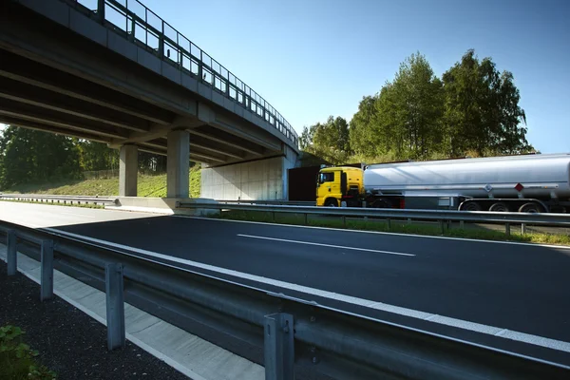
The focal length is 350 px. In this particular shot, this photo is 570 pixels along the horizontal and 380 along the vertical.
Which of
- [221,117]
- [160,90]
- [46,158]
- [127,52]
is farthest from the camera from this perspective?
[46,158]

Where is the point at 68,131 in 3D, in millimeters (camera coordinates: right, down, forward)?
(-15199, -4109, 24766)

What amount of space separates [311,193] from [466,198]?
15.6 m

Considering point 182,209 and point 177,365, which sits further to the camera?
point 182,209

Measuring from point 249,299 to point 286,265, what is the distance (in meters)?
4.62

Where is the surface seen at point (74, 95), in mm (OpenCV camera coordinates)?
(-9644, -4332, 16141)

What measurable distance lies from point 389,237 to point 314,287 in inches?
226

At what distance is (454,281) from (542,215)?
6060 millimetres

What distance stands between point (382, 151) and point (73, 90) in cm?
3447

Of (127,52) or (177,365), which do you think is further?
(127,52)

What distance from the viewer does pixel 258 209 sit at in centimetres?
1639

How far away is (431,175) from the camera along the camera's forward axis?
16859mm

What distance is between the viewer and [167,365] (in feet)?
9.91

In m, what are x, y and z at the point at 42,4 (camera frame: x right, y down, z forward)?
(-7.52, -5.76, 10.91)

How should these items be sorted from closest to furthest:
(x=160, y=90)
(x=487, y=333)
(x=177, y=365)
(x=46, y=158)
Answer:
(x=177, y=365), (x=487, y=333), (x=160, y=90), (x=46, y=158)

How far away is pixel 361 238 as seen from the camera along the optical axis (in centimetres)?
1039

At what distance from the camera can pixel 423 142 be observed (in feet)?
134

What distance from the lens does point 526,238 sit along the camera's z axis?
966cm

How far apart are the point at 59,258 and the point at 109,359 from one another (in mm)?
2375

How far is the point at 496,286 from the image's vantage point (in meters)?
5.36

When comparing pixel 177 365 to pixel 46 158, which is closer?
pixel 177 365

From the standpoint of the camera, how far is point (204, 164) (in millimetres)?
46750

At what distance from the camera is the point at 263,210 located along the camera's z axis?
52.9ft
